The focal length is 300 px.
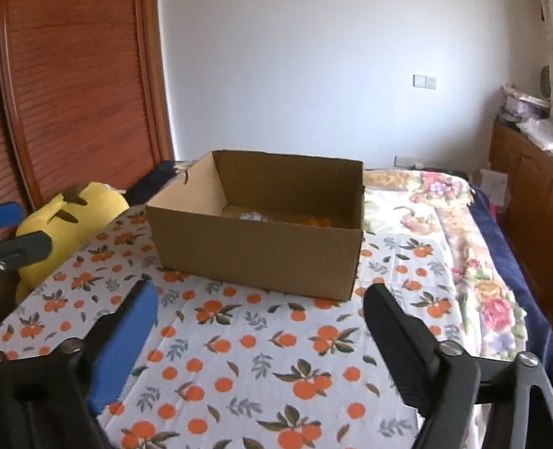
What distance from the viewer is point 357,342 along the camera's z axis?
1.154 ft

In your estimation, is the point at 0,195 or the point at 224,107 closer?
the point at 0,195

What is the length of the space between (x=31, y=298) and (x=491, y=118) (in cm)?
253.2

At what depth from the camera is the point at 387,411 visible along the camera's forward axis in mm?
267

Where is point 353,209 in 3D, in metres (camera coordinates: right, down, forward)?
(0.147, -0.028, 0.568)

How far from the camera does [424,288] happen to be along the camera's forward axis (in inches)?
16.56

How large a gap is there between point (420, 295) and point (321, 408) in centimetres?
22.9

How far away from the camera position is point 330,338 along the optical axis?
0.36 metres

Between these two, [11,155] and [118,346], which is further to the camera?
[11,155]

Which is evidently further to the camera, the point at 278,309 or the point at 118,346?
the point at 278,309

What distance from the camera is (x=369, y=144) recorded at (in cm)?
204.4

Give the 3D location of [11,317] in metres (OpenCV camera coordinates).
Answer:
(-0.436, 0.167, 0.340)

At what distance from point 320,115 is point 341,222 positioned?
5.350 feet

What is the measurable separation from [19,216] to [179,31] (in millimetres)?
2288

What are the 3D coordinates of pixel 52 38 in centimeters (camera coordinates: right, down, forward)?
(-70.2, -57.6, 61.6)

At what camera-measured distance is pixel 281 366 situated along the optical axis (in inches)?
12.91

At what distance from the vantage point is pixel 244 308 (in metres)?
0.41

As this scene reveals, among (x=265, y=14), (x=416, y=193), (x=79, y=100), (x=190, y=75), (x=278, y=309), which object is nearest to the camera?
(x=278, y=309)

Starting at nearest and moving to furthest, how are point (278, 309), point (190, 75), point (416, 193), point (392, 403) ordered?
point (392, 403) → point (278, 309) → point (416, 193) → point (190, 75)

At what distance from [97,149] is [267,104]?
1.38 metres

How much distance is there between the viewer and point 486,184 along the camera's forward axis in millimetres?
1659

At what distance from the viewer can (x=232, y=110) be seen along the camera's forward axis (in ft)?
6.98

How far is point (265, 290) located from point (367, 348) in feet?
0.56
